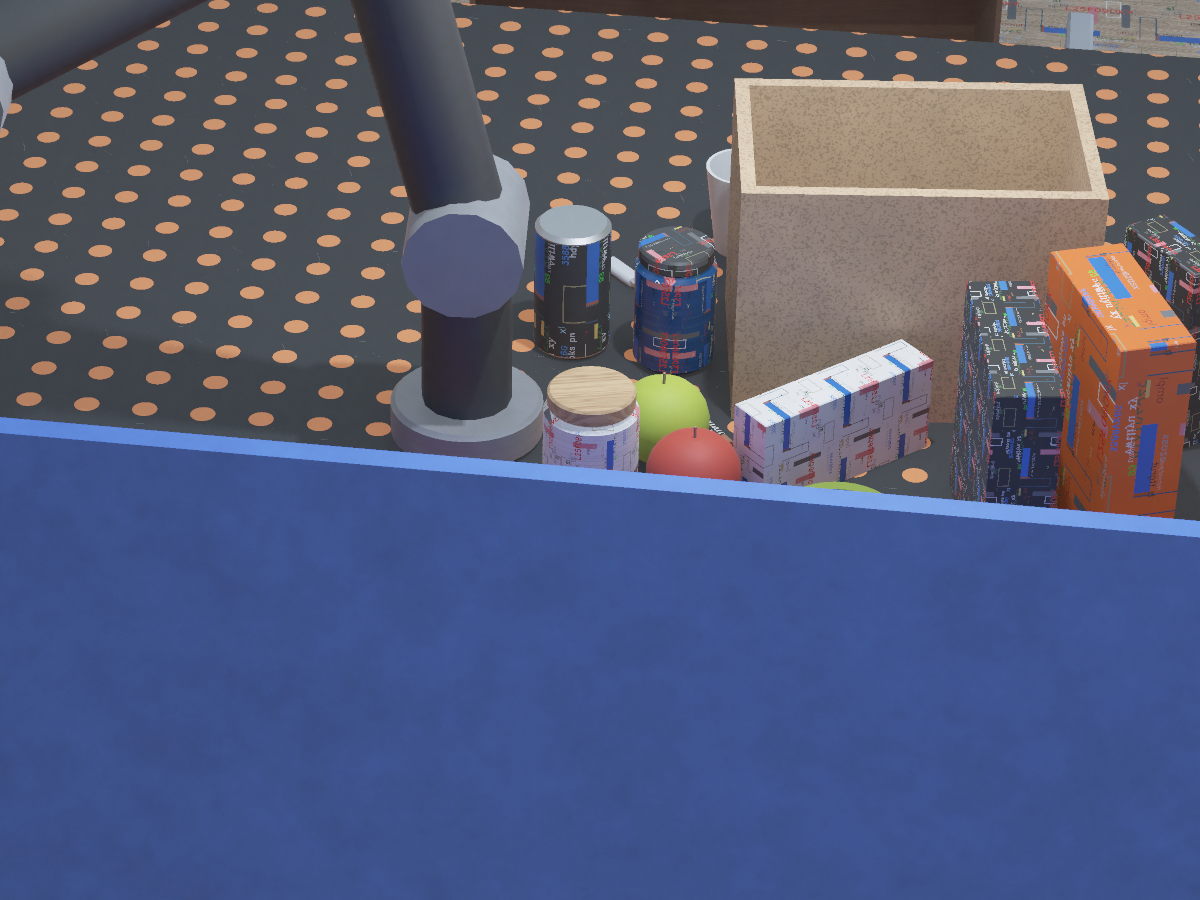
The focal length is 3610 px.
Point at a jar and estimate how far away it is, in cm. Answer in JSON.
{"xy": [674, 300], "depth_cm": 307.3}
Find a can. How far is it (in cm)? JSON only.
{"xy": [572, 282], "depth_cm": 309.2}
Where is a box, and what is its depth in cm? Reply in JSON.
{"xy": [1117, 383], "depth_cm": 279.1}
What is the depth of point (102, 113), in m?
3.498
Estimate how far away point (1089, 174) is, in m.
2.981
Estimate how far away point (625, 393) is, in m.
2.899
